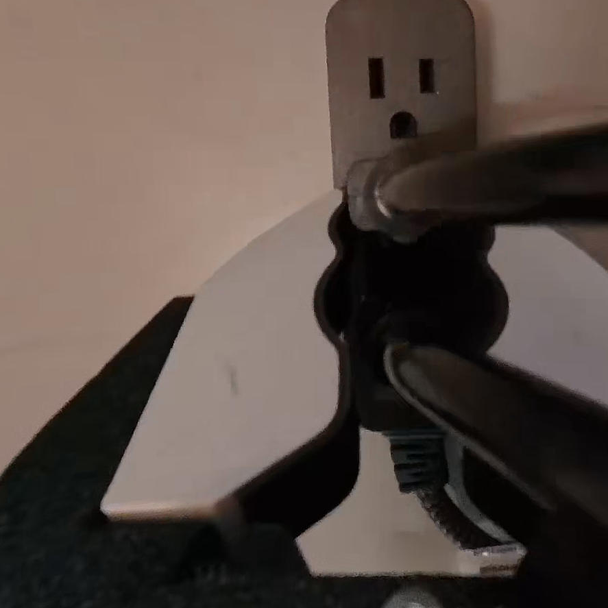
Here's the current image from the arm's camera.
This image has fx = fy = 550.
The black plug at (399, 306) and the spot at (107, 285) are 11.1 centimeters apart.
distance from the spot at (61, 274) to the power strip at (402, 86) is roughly 12.7 centimeters
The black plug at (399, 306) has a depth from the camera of 12.1 centimeters.
